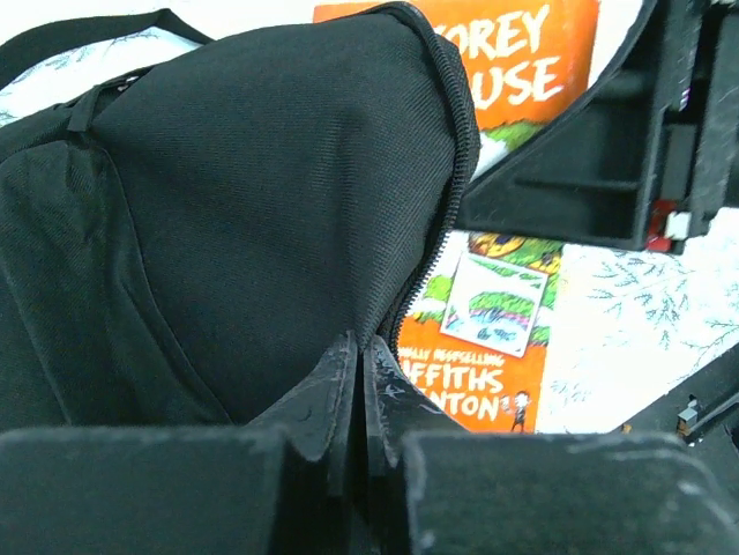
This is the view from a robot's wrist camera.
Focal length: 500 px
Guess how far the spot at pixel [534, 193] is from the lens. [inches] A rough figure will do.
About 8in.
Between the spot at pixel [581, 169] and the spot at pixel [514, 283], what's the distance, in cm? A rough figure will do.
About 5cm.
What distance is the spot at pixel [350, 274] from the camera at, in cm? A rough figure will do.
About 15cm.
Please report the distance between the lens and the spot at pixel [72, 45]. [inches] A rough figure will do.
About 14in.
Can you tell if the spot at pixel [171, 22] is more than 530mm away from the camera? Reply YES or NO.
NO.
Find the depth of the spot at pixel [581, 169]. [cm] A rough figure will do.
About 20cm.
